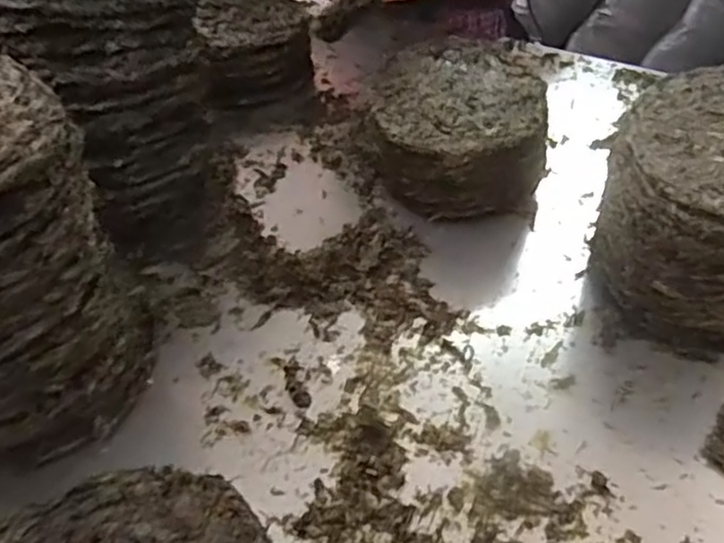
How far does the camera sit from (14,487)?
2.007ft

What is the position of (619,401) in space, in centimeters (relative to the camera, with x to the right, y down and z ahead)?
(23.5, 11.7, 61.1)

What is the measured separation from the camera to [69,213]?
1.713 ft

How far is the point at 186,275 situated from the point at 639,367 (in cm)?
45.5

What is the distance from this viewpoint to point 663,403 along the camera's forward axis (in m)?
0.61

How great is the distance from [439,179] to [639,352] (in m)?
0.27

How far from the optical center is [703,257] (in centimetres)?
55.4

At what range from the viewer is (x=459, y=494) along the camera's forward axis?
56.2 cm

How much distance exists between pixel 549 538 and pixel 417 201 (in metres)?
0.39

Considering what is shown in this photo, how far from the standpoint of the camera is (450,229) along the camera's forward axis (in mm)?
784

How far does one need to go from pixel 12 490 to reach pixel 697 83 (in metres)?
0.68

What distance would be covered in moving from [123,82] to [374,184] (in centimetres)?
29.4

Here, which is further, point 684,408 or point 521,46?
point 521,46

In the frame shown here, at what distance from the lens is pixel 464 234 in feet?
2.55

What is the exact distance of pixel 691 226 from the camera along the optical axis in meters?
0.53

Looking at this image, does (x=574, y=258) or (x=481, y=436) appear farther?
(x=574, y=258)

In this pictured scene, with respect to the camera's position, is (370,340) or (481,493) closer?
(481,493)

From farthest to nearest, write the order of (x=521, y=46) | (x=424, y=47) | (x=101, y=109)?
(x=521, y=46) > (x=424, y=47) > (x=101, y=109)

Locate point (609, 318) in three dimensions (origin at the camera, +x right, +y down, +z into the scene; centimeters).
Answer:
(24.8, 4.7, 66.9)

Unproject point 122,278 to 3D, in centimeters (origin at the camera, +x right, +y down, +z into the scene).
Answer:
(-19.9, 0.4, 65.4)

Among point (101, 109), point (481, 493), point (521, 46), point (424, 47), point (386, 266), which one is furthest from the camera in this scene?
point (521, 46)

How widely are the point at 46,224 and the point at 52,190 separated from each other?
23 mm

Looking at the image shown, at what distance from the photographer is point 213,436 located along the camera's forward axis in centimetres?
61.8
